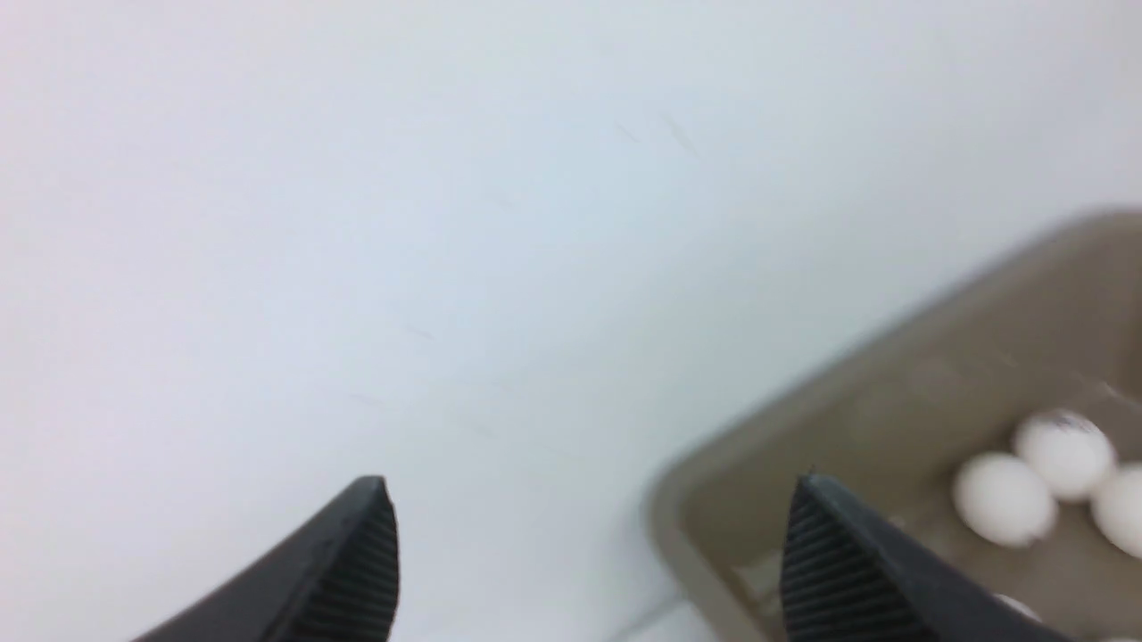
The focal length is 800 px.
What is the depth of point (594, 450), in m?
0.299
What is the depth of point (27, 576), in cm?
20.8
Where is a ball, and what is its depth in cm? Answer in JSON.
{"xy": [1001, 496], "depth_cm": 35.5}
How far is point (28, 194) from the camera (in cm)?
17.2
